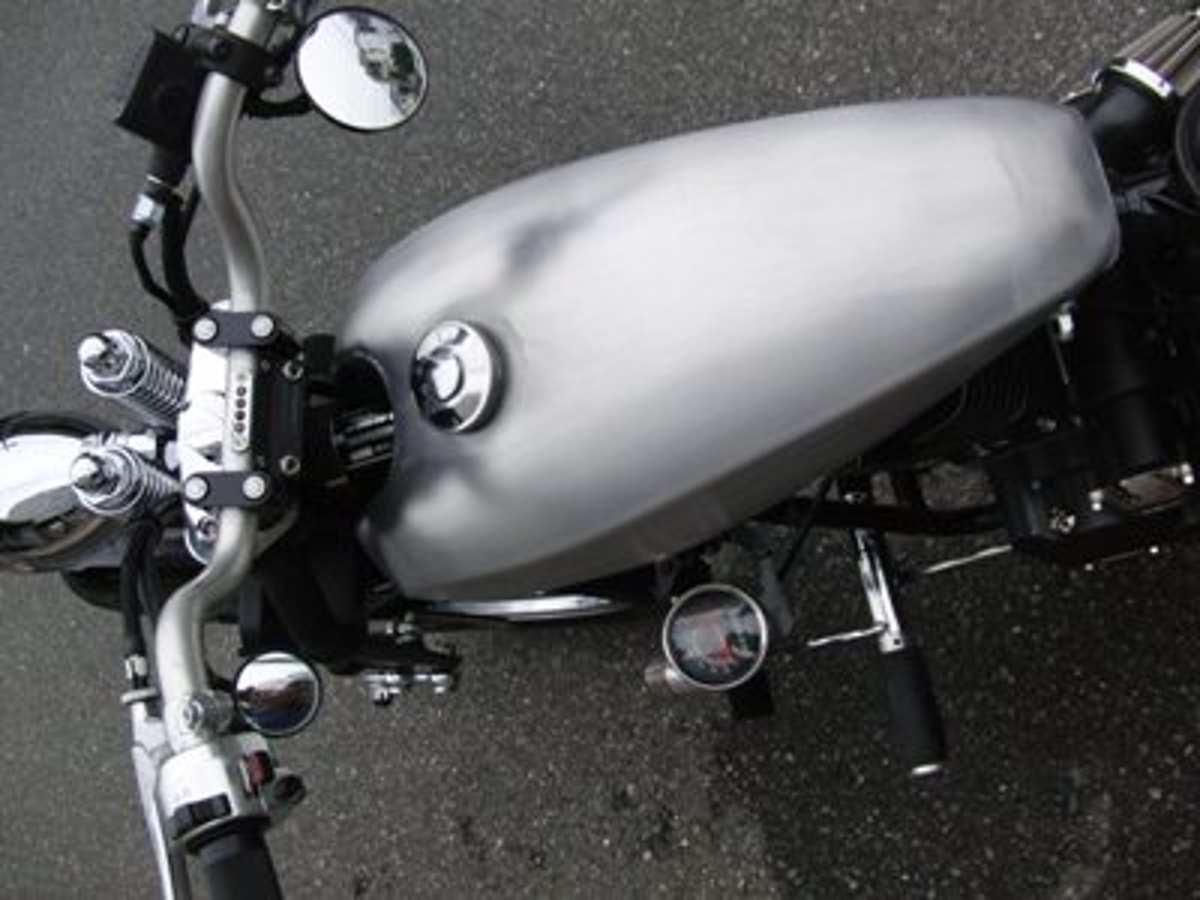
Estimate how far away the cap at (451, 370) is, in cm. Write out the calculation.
Endpoints: (456, 320), (456, 433)
Physical span ~ 6.7 cm
Apparent span = 433 - 320 = 113 px
Focal length ~ 1280 px
Depth = focal length * physical span / apparent span = 1280 * 6.7 / 113 = 75.9 cm
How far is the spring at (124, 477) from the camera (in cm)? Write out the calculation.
Endpoints: (70, 483), (177, 483)
Physical span ~ 7.3 cm
Apparent span = 177 - 70 = 107 px
Depth = focal length * physical span / apparent span = 1280 * 7.3 / 107 = 87.3 cm
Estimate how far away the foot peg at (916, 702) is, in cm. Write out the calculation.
Endpoints: (897, 650), (930, 775)
Physical span ~ 11.5 cm
Apparent span = sqrt((930 - 897)**2 + (775 - 650)**2) = 129 px
Depth = focal length * physical span / apparent span = 1280 * 11.5 / 129 = 114.1 cm
